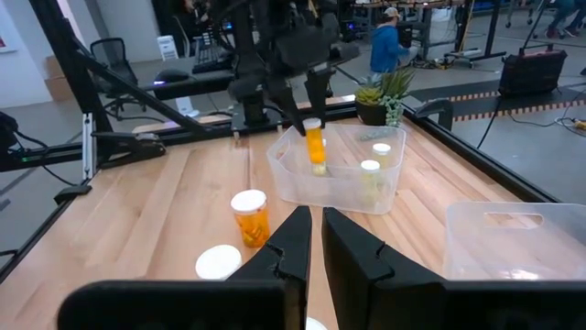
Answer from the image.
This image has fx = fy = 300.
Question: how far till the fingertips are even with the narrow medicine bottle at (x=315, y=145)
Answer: Roughly 30.9 centimeters ahead of the tips.

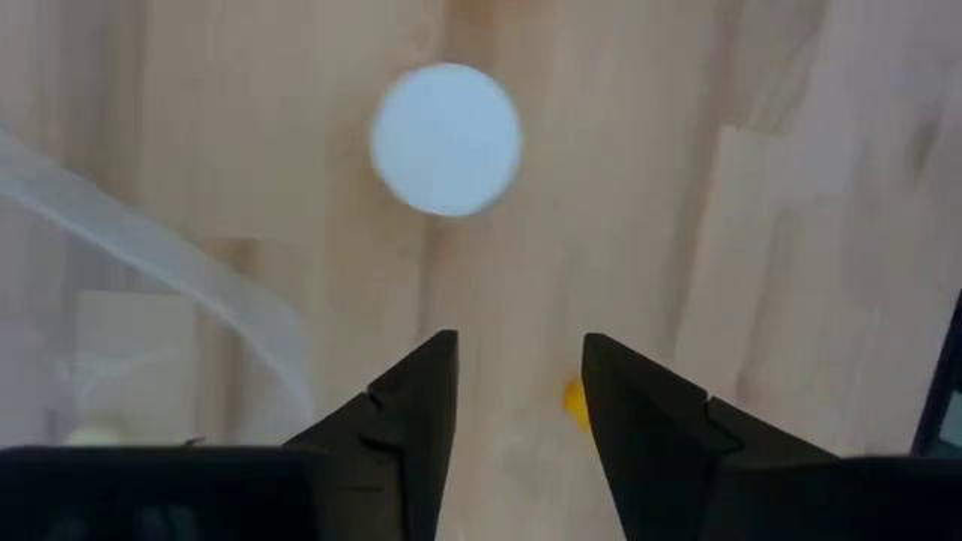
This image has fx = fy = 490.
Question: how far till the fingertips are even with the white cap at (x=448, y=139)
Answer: Roughly 5.8 centimeters ahead of the tips.

